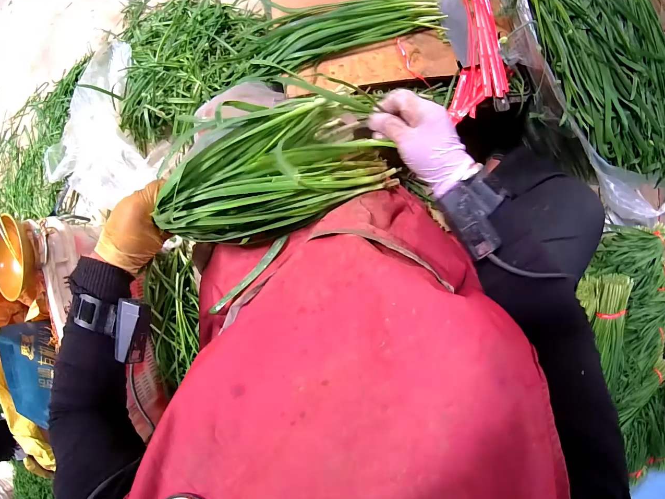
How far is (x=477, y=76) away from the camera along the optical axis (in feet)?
1.686

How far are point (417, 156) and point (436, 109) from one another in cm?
5.3

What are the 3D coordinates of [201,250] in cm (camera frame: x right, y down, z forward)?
(-17.1, 0.4, 39.8)

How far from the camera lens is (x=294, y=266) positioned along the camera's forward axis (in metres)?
0.273

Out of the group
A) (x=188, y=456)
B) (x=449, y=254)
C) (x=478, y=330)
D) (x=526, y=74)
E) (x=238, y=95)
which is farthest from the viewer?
(x=526, y=74)

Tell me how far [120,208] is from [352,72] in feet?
1.478

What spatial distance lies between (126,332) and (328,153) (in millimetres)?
286

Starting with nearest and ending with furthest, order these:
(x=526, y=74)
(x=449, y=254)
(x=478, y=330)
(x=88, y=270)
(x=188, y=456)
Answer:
(x=188, y=456) → (x=478, y=330) → (x=88, y=270) → (x=449, y=254) → (x=526, y=74)

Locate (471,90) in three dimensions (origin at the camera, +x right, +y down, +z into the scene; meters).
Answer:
(0.265, -0.288, 0.509)

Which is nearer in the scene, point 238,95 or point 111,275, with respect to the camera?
point 111,275

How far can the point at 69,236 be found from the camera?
53.8 centimetres

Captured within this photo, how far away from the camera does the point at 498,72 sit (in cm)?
49.7

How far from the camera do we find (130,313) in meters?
0.275

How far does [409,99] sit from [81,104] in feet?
3.098

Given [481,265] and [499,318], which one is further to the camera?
[481,265]

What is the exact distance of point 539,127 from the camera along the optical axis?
552 mm

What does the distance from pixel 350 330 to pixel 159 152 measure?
2.413 feet

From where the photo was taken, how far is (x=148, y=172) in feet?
2.369

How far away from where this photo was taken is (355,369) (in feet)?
0.616

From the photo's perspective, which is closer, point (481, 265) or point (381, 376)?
point (381, 376)

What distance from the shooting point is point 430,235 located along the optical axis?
0.370 meters

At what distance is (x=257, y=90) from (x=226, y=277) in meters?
0.275

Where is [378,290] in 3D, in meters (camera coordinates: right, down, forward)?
(0.033, 0.030, 0.231)
